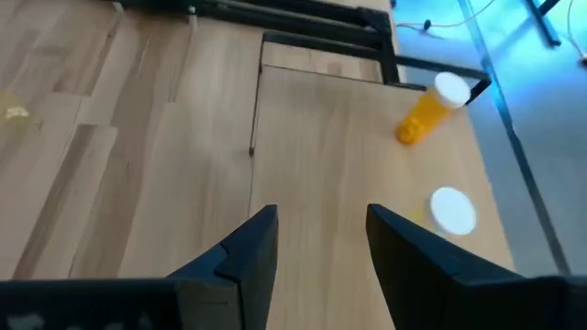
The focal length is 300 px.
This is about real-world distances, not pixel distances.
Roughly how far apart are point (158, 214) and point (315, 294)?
0.220 meters

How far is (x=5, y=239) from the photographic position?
11.17 inches

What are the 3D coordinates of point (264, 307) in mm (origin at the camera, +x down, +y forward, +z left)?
(39, 81, 10)

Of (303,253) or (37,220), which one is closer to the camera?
(303,253)

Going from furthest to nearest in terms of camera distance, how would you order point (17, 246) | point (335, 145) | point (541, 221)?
point (541, 221)
point (17, 246)
point (335, 145)

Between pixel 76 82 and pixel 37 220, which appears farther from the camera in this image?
pixel 76 82

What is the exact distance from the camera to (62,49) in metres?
0.393

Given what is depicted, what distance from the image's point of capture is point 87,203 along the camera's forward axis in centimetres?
31.4

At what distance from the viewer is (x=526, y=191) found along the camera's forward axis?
1.589 meters

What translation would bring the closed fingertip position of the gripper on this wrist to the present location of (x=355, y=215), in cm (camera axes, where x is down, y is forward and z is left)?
(1.7, 10.2, -2.9)

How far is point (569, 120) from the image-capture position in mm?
1943

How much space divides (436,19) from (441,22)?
45 millimetres

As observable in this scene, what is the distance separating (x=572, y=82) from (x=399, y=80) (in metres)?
2.532

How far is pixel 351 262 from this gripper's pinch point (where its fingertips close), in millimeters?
100

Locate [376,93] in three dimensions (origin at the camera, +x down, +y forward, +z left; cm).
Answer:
(-6.5, 27.0, -7.0)

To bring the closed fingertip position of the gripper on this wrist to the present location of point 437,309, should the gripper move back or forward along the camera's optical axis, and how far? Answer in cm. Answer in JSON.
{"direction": "back", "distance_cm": 4.6}

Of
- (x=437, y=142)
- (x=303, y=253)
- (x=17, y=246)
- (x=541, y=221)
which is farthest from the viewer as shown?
(x=541, y=221)

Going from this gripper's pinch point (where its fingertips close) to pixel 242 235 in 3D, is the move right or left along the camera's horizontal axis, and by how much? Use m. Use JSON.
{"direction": "left", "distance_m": 0.026}

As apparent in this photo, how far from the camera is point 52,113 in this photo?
35.1 cm

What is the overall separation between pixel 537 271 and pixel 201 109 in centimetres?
168.0

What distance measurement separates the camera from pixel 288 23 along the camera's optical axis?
0.493 m

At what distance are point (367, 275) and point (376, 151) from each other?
97 mm

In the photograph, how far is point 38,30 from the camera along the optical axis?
39.9cm

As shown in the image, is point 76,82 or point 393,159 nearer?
point 393,159

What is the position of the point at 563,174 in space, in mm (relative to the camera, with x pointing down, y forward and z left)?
(50, 1699, -1521)

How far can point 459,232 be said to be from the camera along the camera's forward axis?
0.497 ft

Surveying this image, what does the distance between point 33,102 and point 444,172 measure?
1.501 feet
